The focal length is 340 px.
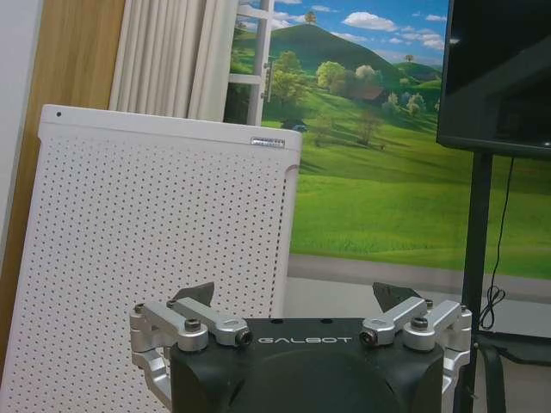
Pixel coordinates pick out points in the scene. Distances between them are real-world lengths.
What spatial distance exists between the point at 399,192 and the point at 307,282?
0.454 meters

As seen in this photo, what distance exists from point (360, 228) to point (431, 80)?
0.595 metres

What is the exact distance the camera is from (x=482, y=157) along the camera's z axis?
105.5cm

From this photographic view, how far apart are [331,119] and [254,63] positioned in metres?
0.346

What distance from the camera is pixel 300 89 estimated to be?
1.219m

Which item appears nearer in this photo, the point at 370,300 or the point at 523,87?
the point at 523,87

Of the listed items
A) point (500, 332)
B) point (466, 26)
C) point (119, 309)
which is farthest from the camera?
point (500, 332)

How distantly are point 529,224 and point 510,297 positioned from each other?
26.5 centimetres

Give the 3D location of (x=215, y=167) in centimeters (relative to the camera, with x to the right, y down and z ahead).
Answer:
(-12.3, -8.8, 68.9)

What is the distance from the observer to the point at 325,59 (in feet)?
4.014

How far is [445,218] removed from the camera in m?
1.185

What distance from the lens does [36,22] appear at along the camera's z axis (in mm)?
739

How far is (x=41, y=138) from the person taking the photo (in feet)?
2.272

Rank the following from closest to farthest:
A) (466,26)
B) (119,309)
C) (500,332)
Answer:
(119,309) → (466,26) → (500,332)

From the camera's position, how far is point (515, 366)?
1.153m

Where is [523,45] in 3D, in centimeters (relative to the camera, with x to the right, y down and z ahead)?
(69.9, -47.0, 95.1)

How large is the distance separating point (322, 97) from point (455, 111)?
1.487ft

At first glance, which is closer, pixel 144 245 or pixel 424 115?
pixel 144 245

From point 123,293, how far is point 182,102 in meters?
0.647

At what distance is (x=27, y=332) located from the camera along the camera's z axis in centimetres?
67.1

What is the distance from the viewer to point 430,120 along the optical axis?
3.943ft

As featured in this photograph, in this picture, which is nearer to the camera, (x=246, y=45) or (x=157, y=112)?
(x=157, y=112)

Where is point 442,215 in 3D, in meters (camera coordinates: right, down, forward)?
(0.586, 0.017, 1.185)
